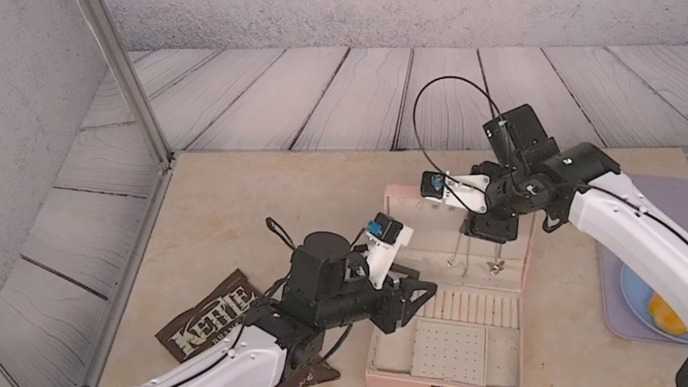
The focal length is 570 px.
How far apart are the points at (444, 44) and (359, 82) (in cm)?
18.7
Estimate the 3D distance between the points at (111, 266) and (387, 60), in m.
0.650
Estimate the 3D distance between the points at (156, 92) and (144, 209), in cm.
24.7
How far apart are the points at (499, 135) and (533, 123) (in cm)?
4.2
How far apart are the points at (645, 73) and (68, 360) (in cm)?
115.9
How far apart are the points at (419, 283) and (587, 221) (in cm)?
25.7
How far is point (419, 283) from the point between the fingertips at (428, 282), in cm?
5.7
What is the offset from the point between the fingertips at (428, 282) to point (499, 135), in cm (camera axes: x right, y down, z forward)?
7.9, -19.7, -13.1
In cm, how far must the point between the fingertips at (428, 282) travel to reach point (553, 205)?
25.8
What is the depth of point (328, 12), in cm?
102.9
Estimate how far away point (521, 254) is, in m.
0.896
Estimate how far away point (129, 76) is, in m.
1.092
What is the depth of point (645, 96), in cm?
116.3
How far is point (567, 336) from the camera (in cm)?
96.1
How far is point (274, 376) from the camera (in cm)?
59.9
